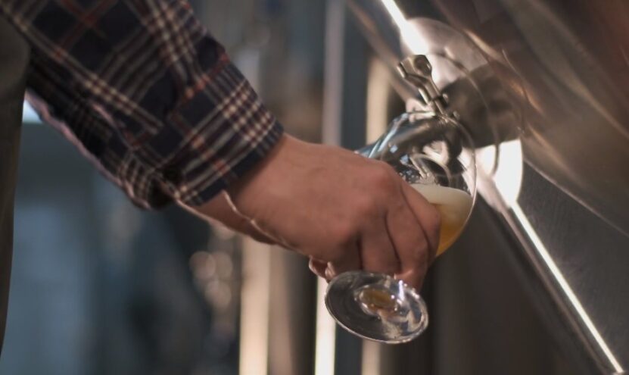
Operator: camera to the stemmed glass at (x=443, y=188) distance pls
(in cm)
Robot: 91.8
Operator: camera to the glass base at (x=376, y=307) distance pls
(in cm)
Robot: 87.0
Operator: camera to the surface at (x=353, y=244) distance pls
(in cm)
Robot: 88.6
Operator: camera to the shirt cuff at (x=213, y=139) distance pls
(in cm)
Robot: 88.1
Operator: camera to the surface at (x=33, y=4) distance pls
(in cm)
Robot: 85.7
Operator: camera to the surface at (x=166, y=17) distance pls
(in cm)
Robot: 86.8
